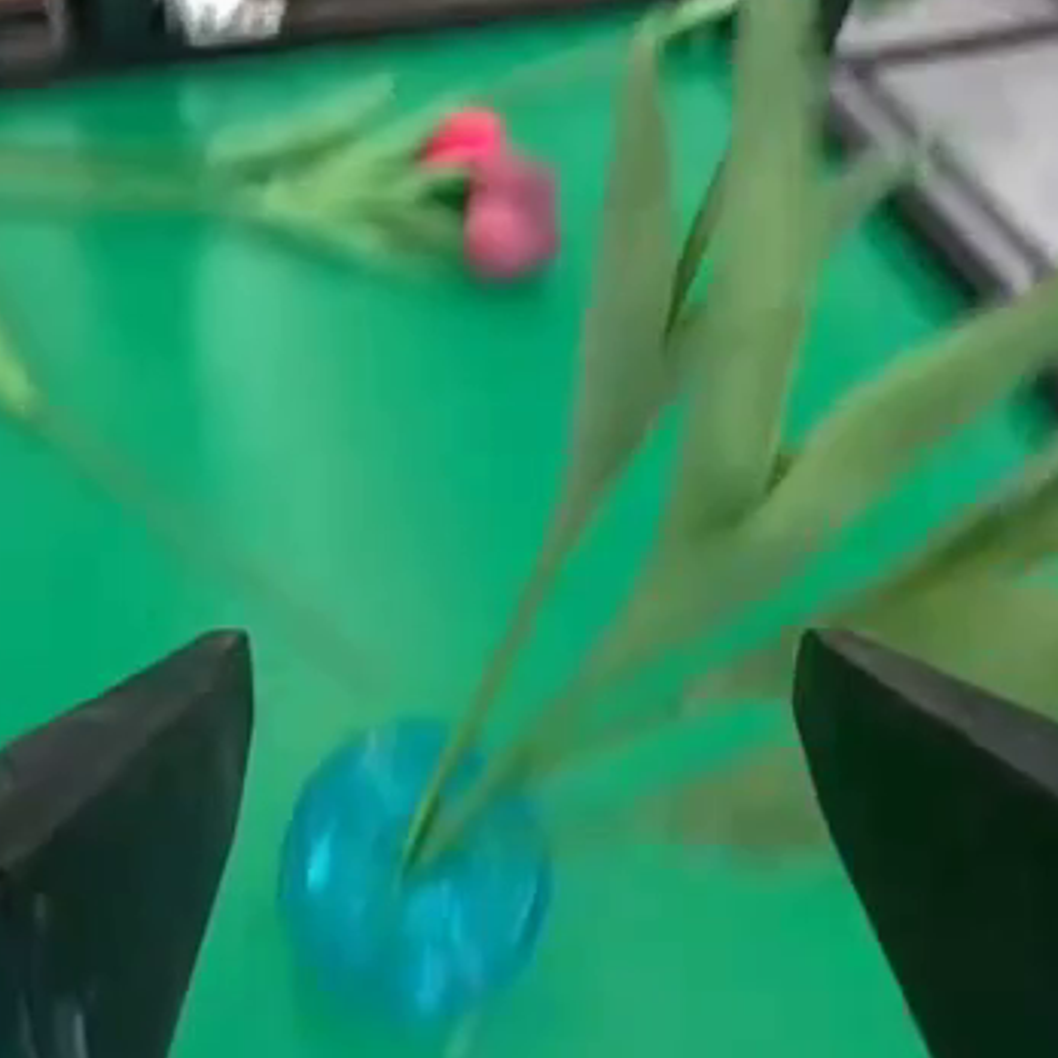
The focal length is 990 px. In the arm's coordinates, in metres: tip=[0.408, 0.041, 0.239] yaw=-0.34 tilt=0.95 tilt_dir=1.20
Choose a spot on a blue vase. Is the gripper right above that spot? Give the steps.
Blue vase: at (416, 940)
Going straight down, the gripper lands at: (446, 941)
Offset right in the picture ≈ -0.007 m
Offset up in the picture ≈ 0.000 m
Picture right, in the arm's axes = (cos(yaw), sin(yaw)) = (cos(-0.34), sin(-0.34)) = (0.943, -0.333)
Picture up, in the arm's axes = (-sin(yaw), cos(yaw)) = (0.333, 0.943)
Move = offset right * picture right + offset up * picture up = -0.007 * (0.943, -0.333) + 0.000 * (0.333, 0.943) = (-0.007, 0.002) m
Target = tip + move = (0.408, 0.041) + (-0.007, 0.002) = (0.401, 0.043) m
Length of the move = sqrt((-0.007)^2 + 0.002^2) = 0.007 m
Lined up (within 0.02 m)? 0.007 < 0.02, so yes
